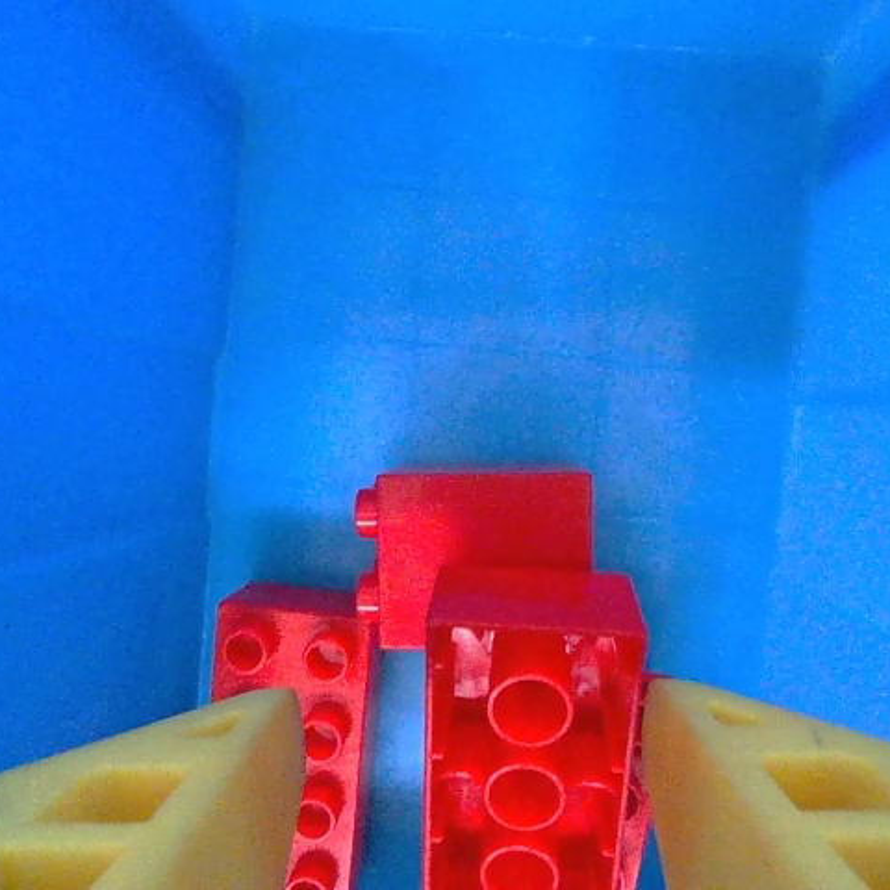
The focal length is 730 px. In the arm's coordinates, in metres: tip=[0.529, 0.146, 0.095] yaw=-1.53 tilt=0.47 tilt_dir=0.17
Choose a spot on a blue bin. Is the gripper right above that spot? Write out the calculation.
Blue bin: at (217, 260)
Spot straight below the gripper: (478, 693)
Gap right in the picture ≈ -0.057 m
Gap up in the picture ≈ 0.077 m
Picture right, in the arm's axes = (cos(yaw), sin(yaw)) = (cos(-1.53), sin(-1.53)) = (0.041, -0.999)
Picture up, in the arm's axes = (-sin(yaw), cos(yaw)) = (0.999, 0.041)
Move = gap right * picture right + gap up * picture up = -0.057 * (0.041, -0.999) + 0.077 * (0.999, 0.041) = (0.075, 0.060) m
New position = tip + move = (0.529, 0.146) + (0.075, 0.060) = (0.604, 0.206) m
Distance to move = sqrt(0.075^2 + 0.060^2) = 0.096 m
Lined up (within 0.02 m)? 0.096 >= 0.02, so no
